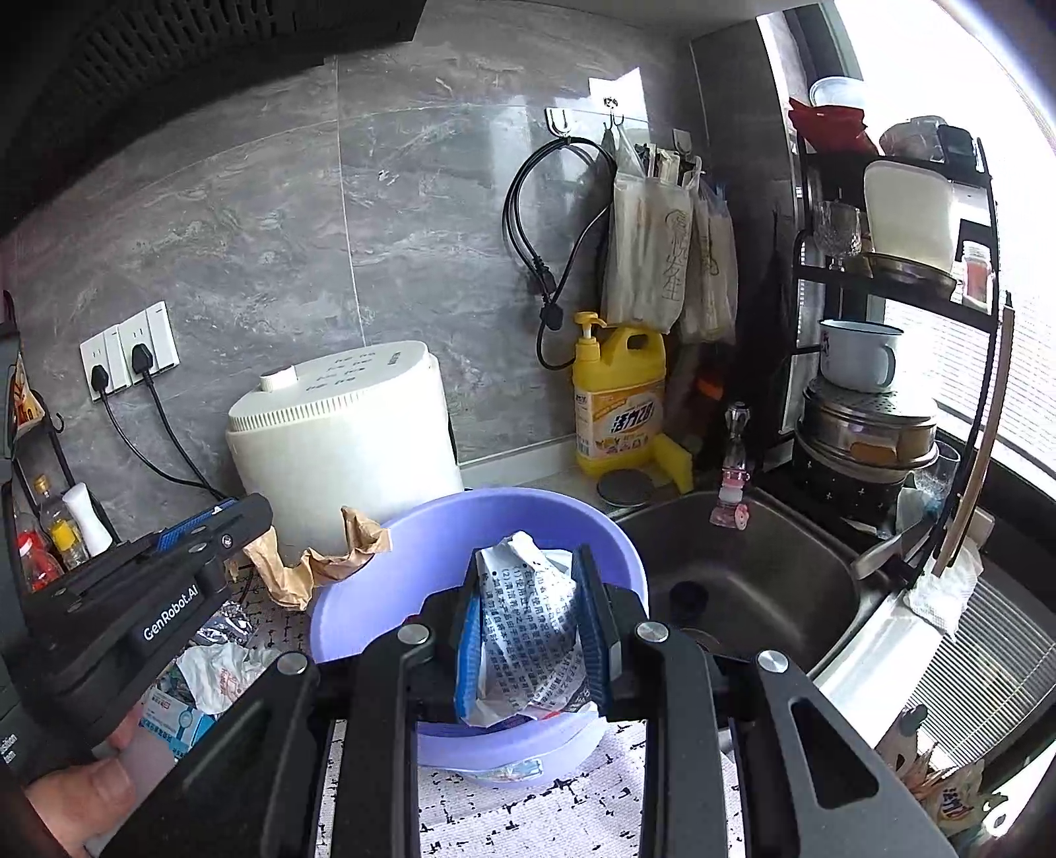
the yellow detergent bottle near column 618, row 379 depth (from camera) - 53.6 centimeters
